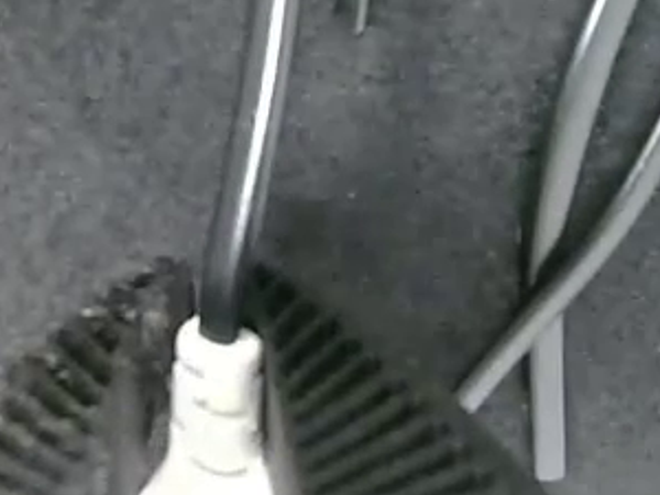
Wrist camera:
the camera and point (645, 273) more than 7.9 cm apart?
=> yes
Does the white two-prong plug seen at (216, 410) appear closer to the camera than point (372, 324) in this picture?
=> yes
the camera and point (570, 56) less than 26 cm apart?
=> yes
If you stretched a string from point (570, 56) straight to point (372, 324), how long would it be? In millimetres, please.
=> 47
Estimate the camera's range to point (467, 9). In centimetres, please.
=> 12.1
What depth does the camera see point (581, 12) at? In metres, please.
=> 0.121
